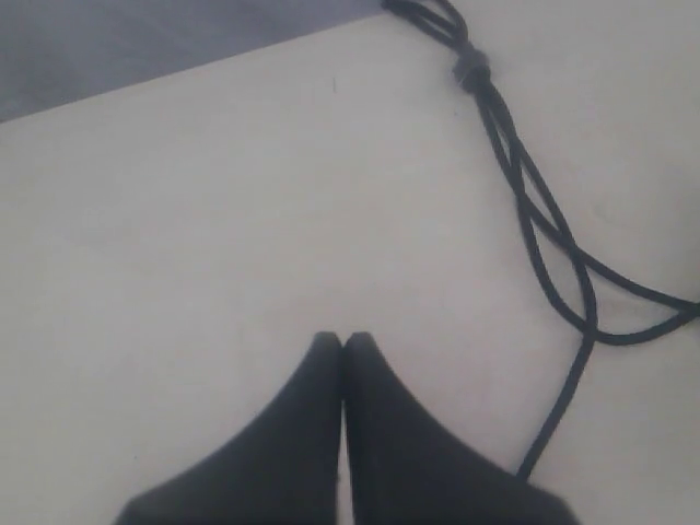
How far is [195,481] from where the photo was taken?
61mm

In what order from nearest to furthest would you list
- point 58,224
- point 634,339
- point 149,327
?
1. point 634,339
2. point 149,327
3. point 58,224

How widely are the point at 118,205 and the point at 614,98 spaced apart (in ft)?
1.44

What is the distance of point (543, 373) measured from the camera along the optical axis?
1.114 ft

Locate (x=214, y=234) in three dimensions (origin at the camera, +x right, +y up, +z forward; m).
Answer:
(-0.112, 0.003, 0.452)

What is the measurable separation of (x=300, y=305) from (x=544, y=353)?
0.17 m

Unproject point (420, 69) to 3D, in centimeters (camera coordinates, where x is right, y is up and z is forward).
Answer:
(6.9, 16.1, 51.6)

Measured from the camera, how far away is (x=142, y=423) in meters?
0.37

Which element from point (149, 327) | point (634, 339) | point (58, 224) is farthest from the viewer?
point (58, 224)

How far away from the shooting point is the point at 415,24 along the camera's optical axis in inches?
21.79

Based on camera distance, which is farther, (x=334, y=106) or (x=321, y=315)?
(x=334, y=106)

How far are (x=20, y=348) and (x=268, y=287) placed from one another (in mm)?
202

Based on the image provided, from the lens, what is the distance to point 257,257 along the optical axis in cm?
43.0

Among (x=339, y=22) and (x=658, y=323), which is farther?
(x=339, y=22)

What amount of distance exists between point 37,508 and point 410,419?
1.236 feet

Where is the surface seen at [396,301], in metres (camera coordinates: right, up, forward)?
(0.035, -0.045, 0.385)

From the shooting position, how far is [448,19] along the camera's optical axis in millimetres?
542

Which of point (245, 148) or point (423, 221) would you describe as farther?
point (245, 148)

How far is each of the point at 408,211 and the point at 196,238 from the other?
0.587ft

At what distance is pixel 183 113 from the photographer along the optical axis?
549mm

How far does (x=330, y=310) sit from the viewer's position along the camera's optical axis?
1.283ft

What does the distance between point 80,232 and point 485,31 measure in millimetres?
421

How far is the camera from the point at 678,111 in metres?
0.42
